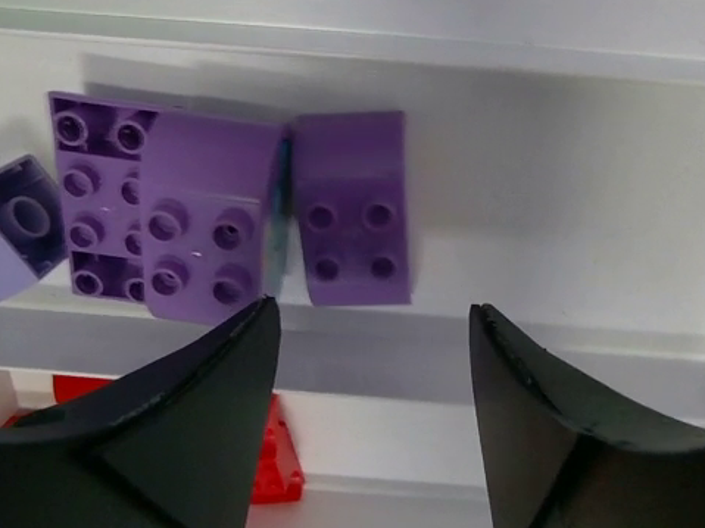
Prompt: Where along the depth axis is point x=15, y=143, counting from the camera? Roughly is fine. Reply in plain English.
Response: It's roughly 0.18 m from the lens.

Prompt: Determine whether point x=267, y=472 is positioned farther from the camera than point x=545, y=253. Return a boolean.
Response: true

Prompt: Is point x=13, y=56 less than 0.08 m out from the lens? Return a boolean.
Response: false

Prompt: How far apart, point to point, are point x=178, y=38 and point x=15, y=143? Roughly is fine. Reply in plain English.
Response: Straight line: 0.07 m.

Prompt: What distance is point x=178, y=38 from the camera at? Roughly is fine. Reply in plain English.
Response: It's about 0.16 m away.

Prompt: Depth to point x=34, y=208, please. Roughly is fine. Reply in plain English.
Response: Roughly 0.18 m.

